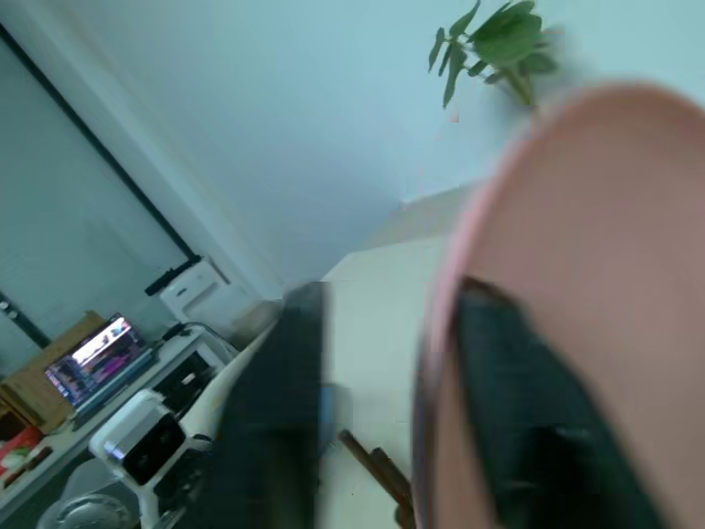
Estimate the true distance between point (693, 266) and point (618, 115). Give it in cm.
Measured in 3D, the distance from point (693, 266) to point (618, 115) is 5.9 centimetres.
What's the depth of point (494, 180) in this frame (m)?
From the lens, point (494, 180) is about 0.100 metres away.
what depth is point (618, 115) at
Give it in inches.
The estimated depth of point (618, 115) from the camera is 5.2 inches.
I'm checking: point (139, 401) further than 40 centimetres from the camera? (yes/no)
no
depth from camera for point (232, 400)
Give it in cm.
The depth of point (232, 400) is 6.9 centimetres.
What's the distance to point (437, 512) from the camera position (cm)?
From where the picture was taken, point (437, 512) is about 8.1 centimetres away.
